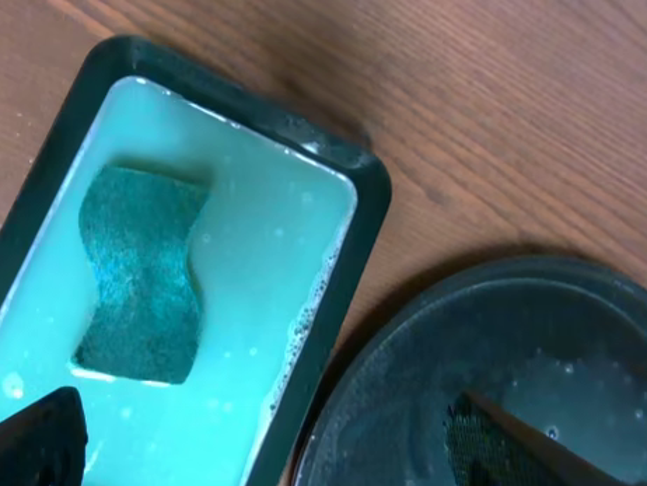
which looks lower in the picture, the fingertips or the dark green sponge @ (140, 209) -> the fingertips
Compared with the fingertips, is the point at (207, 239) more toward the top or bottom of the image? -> top
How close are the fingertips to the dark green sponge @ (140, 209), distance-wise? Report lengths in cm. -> 18.3 cm
